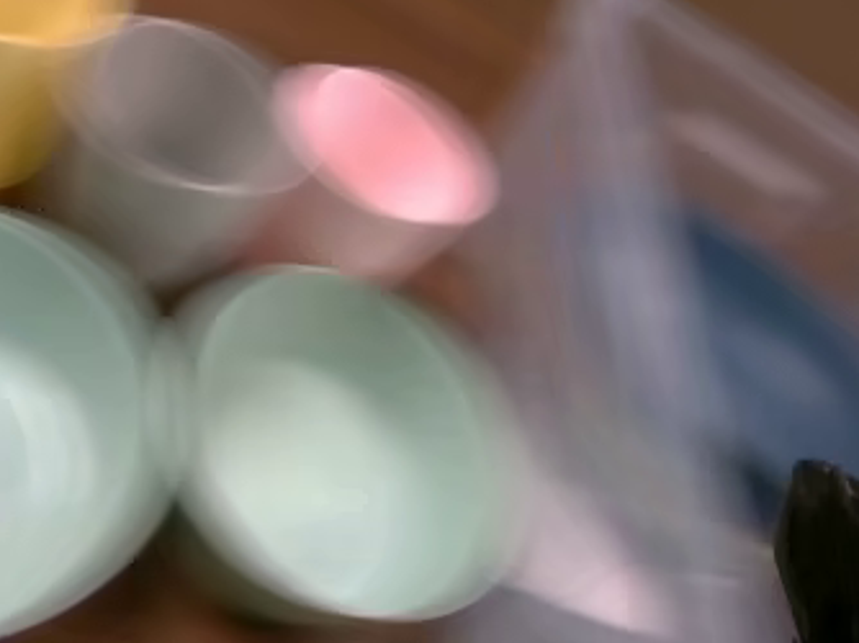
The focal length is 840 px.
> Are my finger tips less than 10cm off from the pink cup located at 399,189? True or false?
False.
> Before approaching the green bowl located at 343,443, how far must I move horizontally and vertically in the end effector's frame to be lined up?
1.5cm left, 14.3cm down.
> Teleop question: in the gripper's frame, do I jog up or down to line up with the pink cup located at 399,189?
Down.
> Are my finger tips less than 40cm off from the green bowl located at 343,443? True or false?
True.
